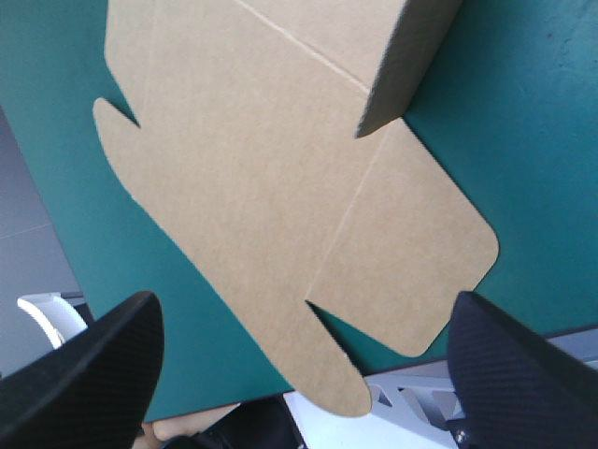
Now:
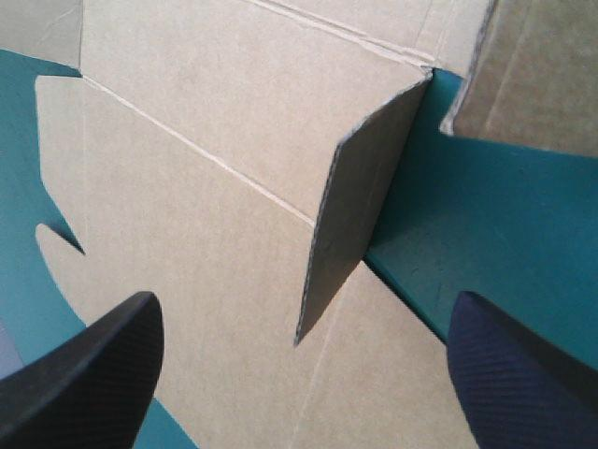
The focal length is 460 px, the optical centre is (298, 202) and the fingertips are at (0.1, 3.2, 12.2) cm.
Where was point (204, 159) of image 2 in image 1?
[271, 31]
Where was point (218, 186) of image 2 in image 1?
[280, 57]
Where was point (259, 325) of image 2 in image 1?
[298, 184]
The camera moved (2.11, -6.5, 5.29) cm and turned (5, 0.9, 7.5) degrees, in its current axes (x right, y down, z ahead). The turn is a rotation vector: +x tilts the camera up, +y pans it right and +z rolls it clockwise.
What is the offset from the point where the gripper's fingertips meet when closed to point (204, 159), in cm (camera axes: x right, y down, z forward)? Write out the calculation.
Same point in image 1: (271, 31)
Lens distortion: small
Corrected for the turn = (271, 31) rotated by (-5, -0.9, -7.5) degrees = (246, 80)
Disparity in y = 80 - 159 = -79 px
Pixels from centre = 80 - 202 = -122 px
Depth = (focal length · move down - pixels from centre · move ahead) / disparity = (460 · (-6.5) - (-122) · 5.29) / (-79) = (-2990 - (-645.38)) / (-79) = -2344.62 / (-79) = 29.7 cm
Right of the camera = (x - centre x) · depth / focal length = (204 - 298) · 29.7 / 460 = -6.1 cm
Down from the camera = (y - centre y) · depth / focal length = (159 - 202) · 29.7 / 460 = -2.8 cm
From the fingertips = (right, down, depth) - fingertips = (-6.1, -2.8, 29.7) - (0.1, 3.2, 12.2) = (-6.2, -6.0, 17.5) cm
Would closing now pinch that exact spot? no
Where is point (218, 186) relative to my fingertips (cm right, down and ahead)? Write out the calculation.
Same point in image 1: (280, 57)
Lens distortion: small
Corrected for the turn = (280, 57) rotated by (-5, -0.9, -7.5) degrees = (257, 104)
Disparity in y = 104 - 186 = -82 px
Pixels from centre = 104 - 202 = -98 px
Depth = (focal length · move down - pixels from centre · move ahead) / disparity = (460 · (-6.5) - (-98) · 5.29) / (-82) = (-2990 - (-518.42)) / (-82) = -2471.58 / (-82) = 30.1 cm
Right of the camera = (x - centre x) · depth / focal length = (218 - 298) · 30.1 / 460 = -5.2 cm
Down from the camera = (y - centre y) · depth / focal length = (186 - 202) · 30.1 / 460 = -1.0 cm
From the fingertips = (right, down, depth) - fingertips = (-5.2, -1.0, 30.1) - (0.1, 3.2, 12.2) = (-5.3, -4.2, 17.9) cm
Would closing now pinch that exact spot? no
